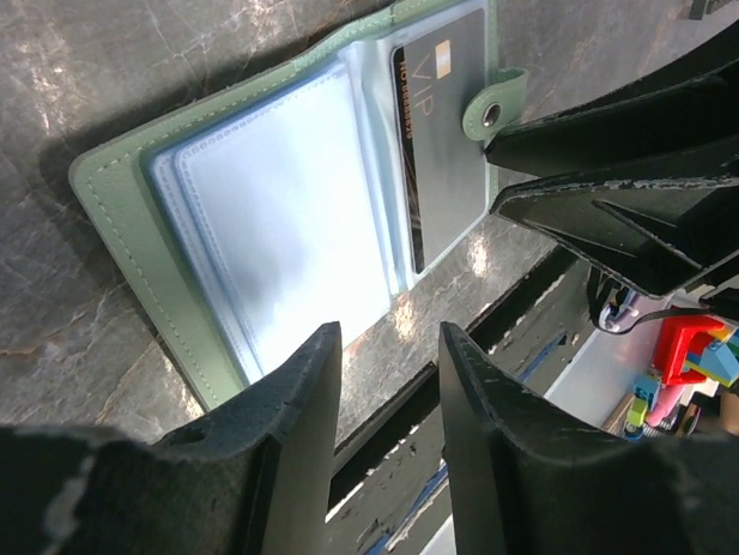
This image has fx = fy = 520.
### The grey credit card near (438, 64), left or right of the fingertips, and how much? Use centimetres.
I'd say 1.6 cm right.

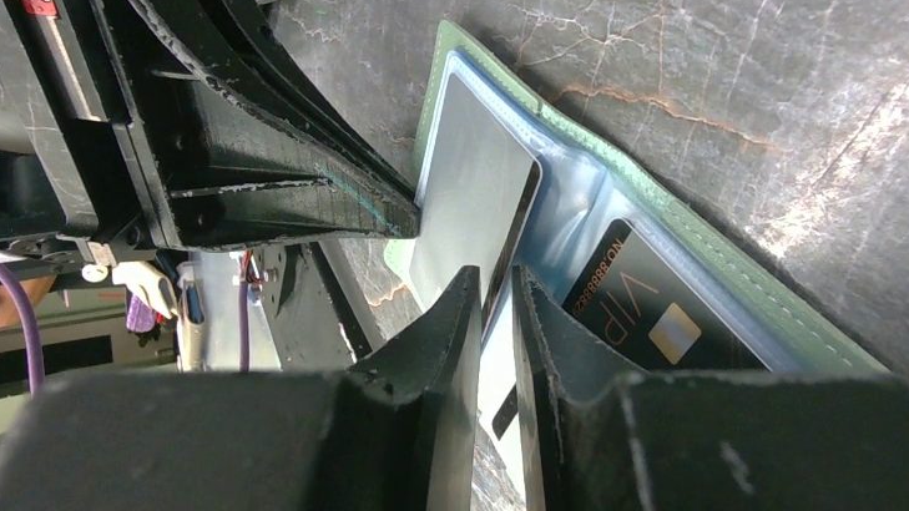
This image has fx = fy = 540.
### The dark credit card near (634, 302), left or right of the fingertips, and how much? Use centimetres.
I'd say 3.1 cm right.

